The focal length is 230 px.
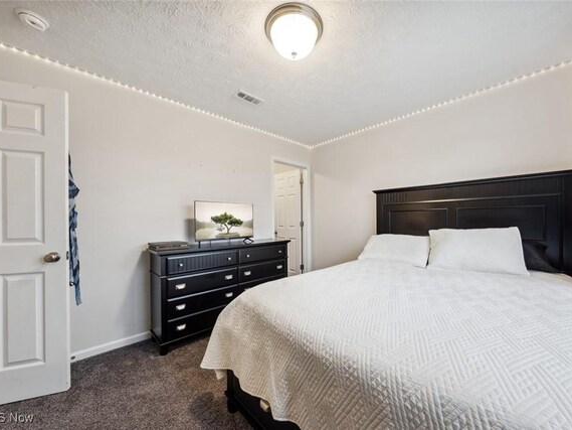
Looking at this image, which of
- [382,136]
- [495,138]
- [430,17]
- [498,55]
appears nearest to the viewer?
[430,17]

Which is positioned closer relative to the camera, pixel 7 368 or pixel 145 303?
pixel 7 368

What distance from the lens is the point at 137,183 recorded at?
238cm

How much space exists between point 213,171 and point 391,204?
2270 mm

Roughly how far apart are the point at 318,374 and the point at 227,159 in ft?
8.85

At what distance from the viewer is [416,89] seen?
7.20 feet

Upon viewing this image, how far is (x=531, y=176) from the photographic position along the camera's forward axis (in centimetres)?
190

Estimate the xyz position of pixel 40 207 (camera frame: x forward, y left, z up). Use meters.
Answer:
(1.69, 1.67, 0.05)

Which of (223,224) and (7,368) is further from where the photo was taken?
(223,224)

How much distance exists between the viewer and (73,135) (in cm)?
210

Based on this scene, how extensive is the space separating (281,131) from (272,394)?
10.2ft

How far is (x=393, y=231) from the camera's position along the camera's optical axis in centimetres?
280

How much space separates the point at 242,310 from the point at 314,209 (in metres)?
2.85

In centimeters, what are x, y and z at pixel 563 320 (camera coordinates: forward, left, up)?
(90, -119, -45)

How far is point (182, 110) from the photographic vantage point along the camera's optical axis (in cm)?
265

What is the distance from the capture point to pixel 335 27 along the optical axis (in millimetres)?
1507

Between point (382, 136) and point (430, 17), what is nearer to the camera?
point (430, 17)

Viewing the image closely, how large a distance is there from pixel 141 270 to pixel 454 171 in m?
3.45

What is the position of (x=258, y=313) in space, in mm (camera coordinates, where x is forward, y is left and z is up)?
(1210, 134, -515)

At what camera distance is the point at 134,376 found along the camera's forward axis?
1836 mm

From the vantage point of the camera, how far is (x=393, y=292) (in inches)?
52.0

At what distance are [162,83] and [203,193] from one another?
1156 mm

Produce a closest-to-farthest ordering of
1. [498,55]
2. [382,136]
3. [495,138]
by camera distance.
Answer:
[498,55] < [495,138] < [382,136]
